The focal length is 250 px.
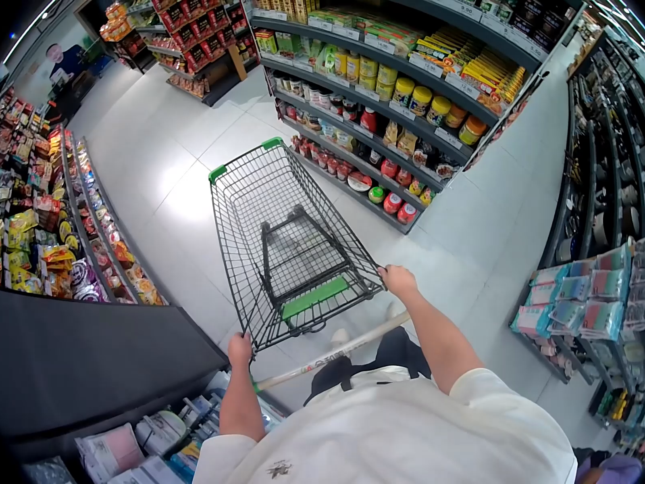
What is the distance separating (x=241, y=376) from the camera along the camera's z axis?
20.18 inches

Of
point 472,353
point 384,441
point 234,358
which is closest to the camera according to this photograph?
point 384,441

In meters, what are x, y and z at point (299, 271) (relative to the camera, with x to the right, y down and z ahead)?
(-0.112, 0.139, 1.184)

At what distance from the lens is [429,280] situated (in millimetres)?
1610

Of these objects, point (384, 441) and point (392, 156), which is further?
point (392, 156)

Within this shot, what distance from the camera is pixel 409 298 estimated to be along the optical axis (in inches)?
21.89

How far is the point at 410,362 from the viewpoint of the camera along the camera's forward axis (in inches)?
24.02

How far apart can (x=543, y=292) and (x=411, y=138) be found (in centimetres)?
129.6

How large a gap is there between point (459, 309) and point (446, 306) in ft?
0.355

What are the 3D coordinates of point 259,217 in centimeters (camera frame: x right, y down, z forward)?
(-31.8, -12.2, 123.0)

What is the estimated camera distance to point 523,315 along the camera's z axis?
3.777 feet

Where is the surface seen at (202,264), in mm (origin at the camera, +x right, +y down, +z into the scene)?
(-826, 153, 1576)

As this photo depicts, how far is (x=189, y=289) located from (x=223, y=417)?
1401mm

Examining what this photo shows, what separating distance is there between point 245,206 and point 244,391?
968 millimetres

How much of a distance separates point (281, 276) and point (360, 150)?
753mm

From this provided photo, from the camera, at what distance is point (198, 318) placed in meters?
1.506

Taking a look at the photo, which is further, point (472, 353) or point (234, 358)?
point (234, 358)

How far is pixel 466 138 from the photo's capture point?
68.3cm

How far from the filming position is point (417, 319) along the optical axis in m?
0.488

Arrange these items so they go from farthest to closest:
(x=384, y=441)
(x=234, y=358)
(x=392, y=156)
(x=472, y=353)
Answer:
(x=392, y=156) → (x=234, y=358) → (x=472, y=353) → (x=384, y=441)

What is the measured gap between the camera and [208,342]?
4.552 feet

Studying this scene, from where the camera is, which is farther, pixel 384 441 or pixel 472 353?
pixel 472 353

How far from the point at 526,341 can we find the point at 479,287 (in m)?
0.583
